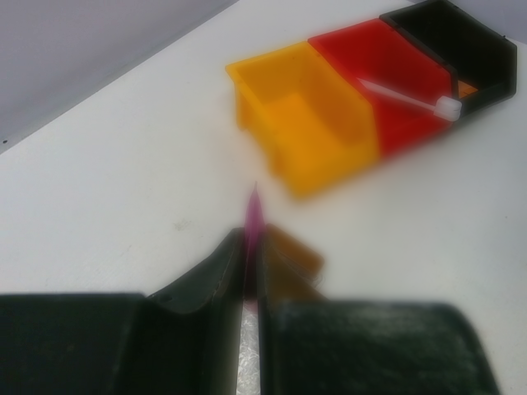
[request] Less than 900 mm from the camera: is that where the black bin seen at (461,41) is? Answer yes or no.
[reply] yes
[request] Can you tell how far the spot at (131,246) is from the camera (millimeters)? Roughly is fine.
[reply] approx. 356 mm
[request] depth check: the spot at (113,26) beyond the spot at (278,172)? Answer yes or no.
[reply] yes
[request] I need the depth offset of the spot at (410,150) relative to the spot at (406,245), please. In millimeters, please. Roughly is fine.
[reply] approx. 70 mm
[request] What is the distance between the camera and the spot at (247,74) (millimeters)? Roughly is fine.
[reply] approx. 406 mm
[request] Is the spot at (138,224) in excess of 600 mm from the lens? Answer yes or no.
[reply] no
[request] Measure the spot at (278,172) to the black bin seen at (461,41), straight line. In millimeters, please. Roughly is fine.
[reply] approx. 349 mm
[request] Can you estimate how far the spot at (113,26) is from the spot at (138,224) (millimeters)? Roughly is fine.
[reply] approx. 333 mm
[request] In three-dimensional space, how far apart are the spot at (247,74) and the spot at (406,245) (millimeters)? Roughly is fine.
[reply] approx. 281 mm
